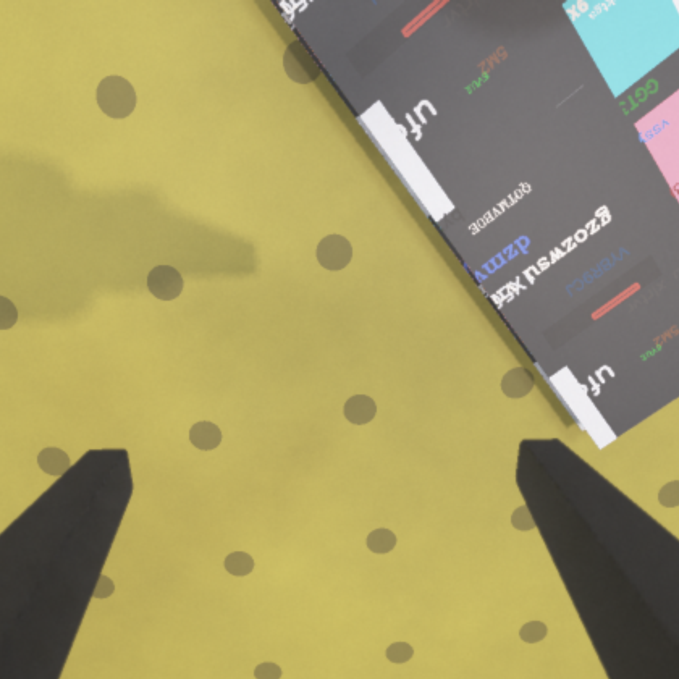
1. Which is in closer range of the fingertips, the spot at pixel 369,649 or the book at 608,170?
the book at 608,170
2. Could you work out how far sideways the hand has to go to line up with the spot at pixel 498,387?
right 62 mm
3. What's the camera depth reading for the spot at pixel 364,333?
approximately 208 mm
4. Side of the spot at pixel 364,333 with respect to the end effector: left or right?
right
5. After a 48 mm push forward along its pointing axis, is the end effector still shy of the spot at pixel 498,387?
yes
